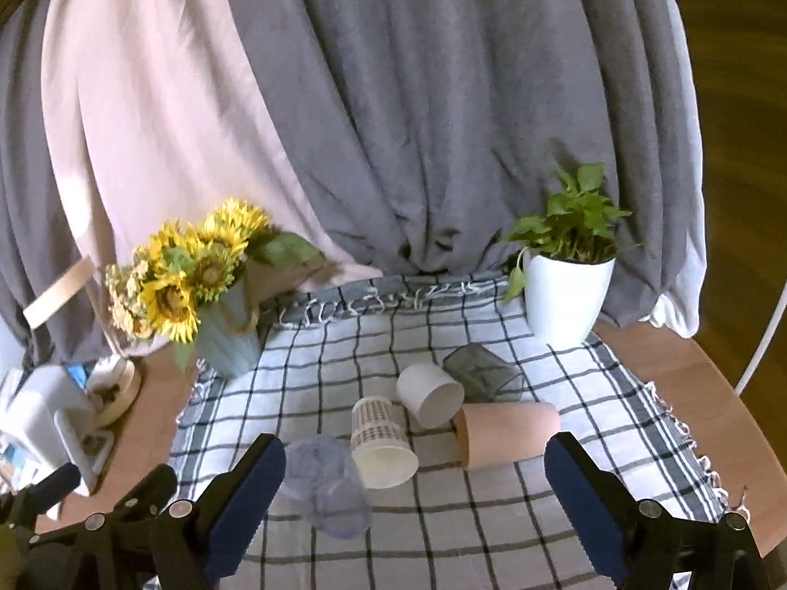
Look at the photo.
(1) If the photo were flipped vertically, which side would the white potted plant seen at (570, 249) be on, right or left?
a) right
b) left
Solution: a) right
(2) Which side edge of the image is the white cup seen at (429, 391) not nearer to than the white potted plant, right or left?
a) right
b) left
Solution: a) right
